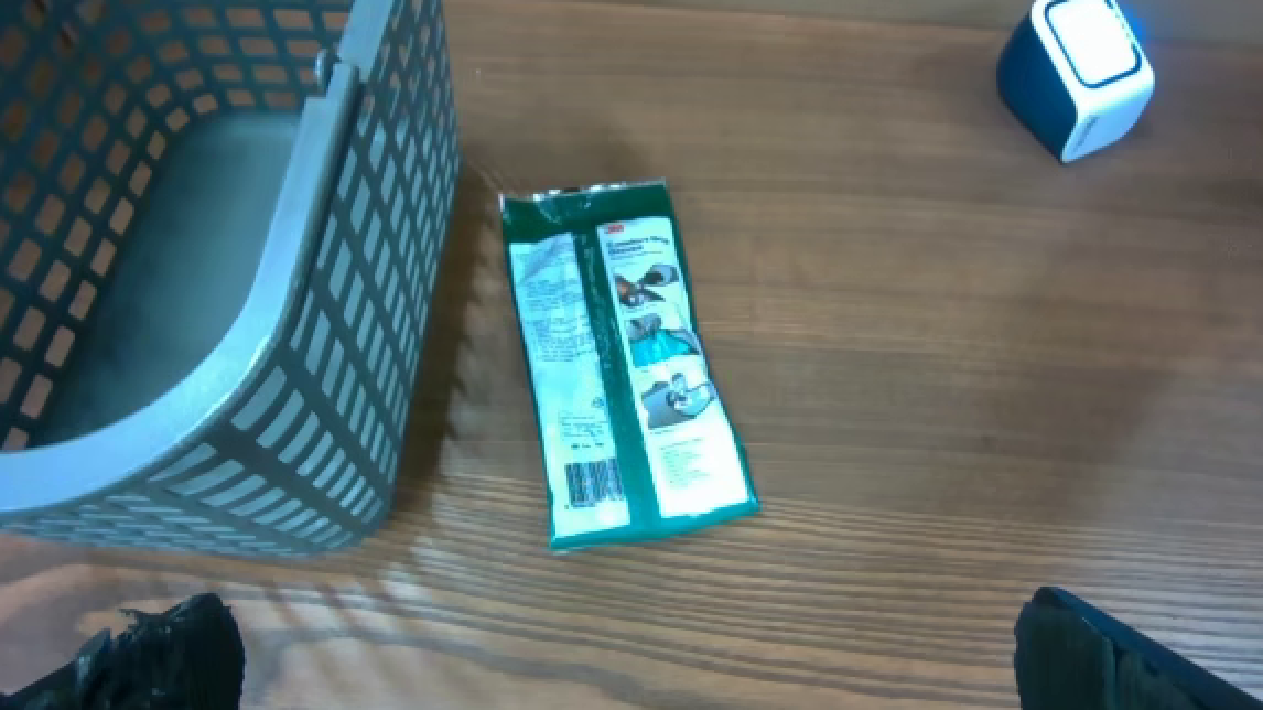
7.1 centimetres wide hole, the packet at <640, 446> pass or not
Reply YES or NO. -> NO.
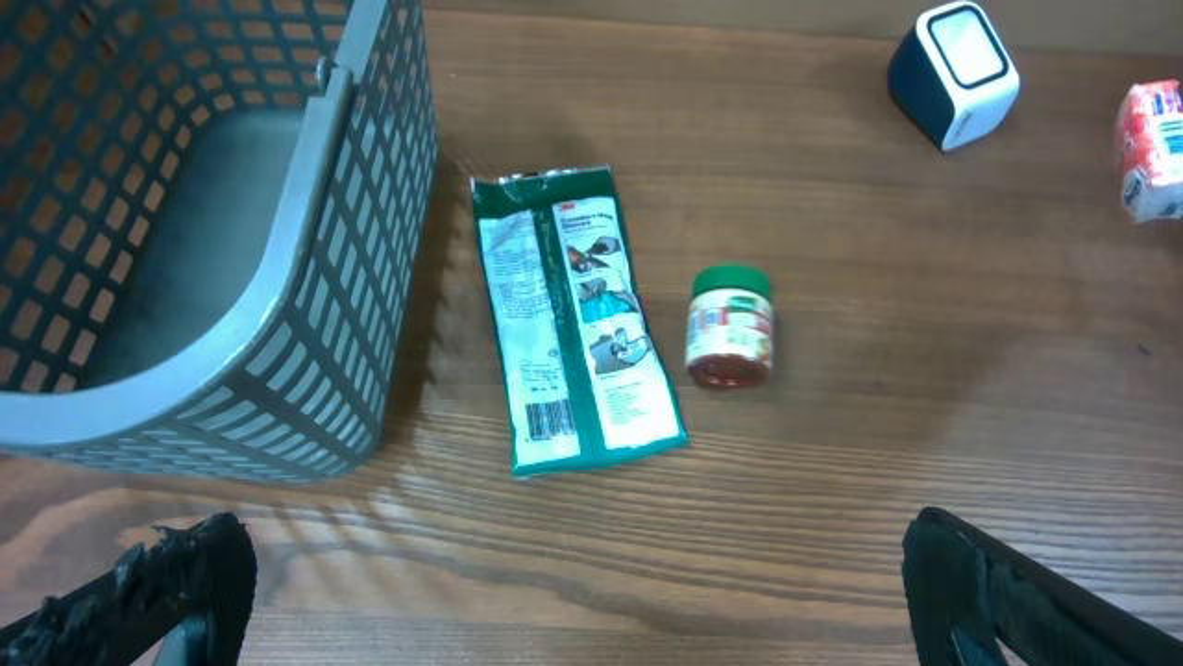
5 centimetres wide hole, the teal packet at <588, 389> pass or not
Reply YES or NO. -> NO.
